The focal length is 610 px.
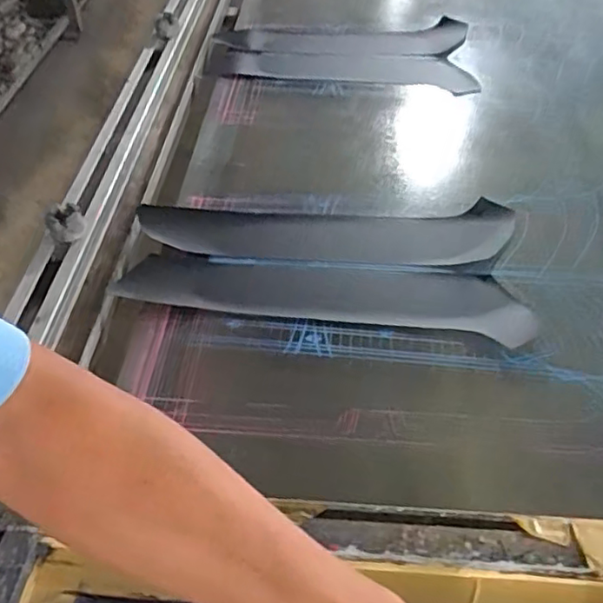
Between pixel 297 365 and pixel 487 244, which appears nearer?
pixel 297 365

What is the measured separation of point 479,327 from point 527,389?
0.077 m

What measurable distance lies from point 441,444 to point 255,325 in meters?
0.216

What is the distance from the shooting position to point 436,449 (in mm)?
534

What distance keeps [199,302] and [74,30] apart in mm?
2417

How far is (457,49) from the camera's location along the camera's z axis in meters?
1.019

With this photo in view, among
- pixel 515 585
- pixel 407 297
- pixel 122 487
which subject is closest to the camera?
pixel 122 487

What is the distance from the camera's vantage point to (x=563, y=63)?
3.325ft

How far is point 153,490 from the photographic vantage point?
0.916 feet

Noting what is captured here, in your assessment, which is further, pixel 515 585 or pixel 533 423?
pixel 533 423

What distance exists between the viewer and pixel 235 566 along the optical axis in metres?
0.285

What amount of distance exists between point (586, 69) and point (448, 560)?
0.888m

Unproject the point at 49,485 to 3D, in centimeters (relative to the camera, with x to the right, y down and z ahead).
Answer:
(-11.7, 8.5, 28.2)

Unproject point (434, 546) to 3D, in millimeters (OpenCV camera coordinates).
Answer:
(96, 178, 443)

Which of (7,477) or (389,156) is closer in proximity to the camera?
(7,477)

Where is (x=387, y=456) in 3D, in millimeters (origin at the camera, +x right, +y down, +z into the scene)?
(74, 135, 529)

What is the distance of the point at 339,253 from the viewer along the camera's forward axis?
687mm

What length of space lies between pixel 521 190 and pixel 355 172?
0.214 m

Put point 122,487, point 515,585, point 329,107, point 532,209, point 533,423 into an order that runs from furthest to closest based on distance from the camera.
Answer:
point 329,107, point 532,209, point 533,423, point 515,585, point 122,487

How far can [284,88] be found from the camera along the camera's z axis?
0.939m

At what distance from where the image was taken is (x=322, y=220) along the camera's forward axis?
730 mm

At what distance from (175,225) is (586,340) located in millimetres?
462

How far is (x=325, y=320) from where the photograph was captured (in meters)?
0.622
